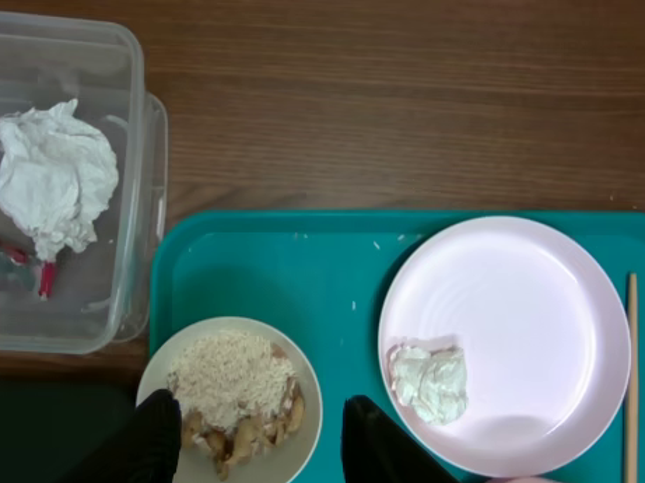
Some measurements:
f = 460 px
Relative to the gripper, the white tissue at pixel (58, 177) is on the left.
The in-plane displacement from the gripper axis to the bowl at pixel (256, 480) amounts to 0.5 cm left and 19.5 cm down.
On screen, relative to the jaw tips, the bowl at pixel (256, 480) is lower.
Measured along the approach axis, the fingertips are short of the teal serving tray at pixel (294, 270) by 23.4 cm.
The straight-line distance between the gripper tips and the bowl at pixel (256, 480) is 23.6 cm.
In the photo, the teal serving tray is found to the right of the gripper.
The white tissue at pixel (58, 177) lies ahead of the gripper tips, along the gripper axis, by 22.8 cm.
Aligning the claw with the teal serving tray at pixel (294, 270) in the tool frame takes 2.3 cm right and 9.2 cm down.
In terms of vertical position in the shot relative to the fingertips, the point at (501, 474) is further down.
